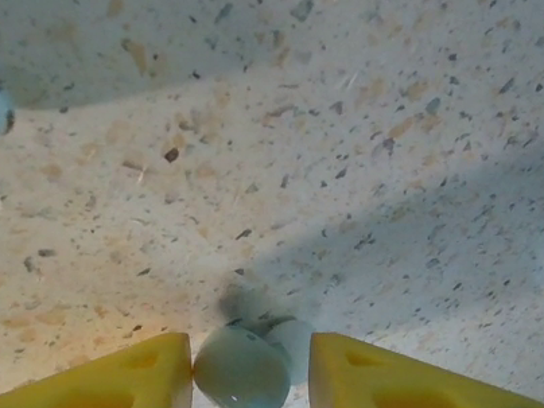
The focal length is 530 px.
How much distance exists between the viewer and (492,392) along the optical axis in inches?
2.84

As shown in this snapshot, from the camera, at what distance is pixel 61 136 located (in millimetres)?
61

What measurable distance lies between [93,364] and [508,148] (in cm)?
8.5

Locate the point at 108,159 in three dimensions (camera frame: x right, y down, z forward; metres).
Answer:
(-0.021, -0.006, 0.066)

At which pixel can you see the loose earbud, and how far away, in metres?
[241,370], 0.091 metres

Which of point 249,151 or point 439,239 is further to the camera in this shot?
point 439,239

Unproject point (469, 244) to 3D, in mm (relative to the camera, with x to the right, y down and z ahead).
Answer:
(45, 9, 123)

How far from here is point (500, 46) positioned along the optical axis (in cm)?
8.5

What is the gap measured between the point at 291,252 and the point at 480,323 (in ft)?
0.280

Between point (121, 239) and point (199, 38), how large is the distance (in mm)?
32

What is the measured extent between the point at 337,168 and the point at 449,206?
3.4 centimetres

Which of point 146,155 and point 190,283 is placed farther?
point 190,283

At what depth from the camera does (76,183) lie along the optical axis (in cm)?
6.7

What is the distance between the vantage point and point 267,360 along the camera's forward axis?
0.093 m

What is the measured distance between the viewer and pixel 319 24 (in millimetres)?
67

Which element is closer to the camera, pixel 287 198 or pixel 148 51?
pixel 148 51

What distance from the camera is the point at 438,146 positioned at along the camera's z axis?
0.311ft

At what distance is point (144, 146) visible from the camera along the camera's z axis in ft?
0.221
